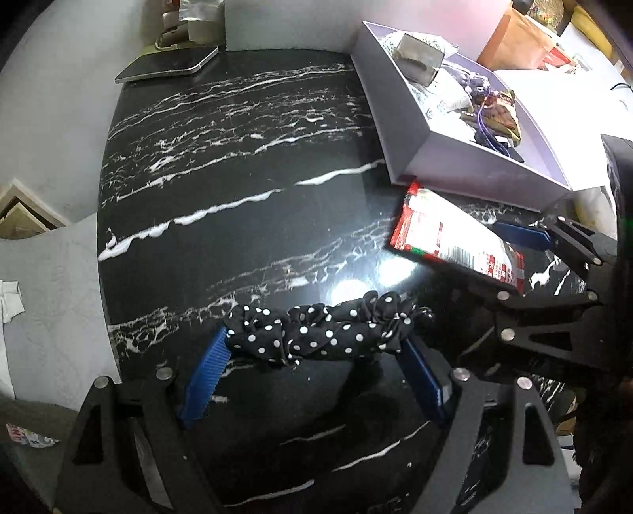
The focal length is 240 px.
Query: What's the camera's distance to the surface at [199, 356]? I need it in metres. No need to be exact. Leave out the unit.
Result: 0.08
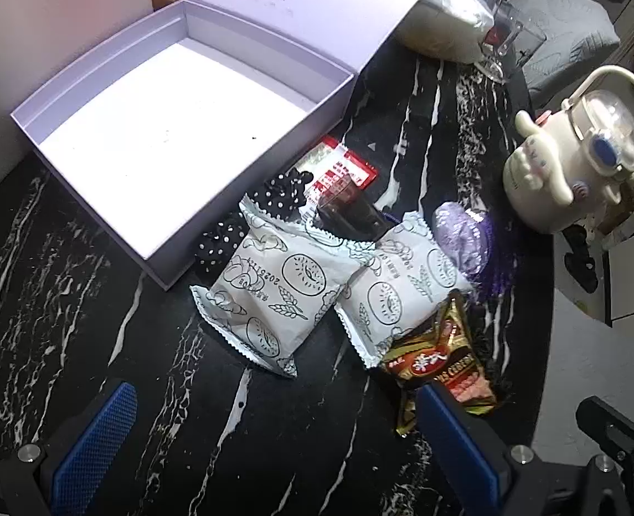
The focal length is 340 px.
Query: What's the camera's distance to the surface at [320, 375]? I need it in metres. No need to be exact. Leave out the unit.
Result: 0.23
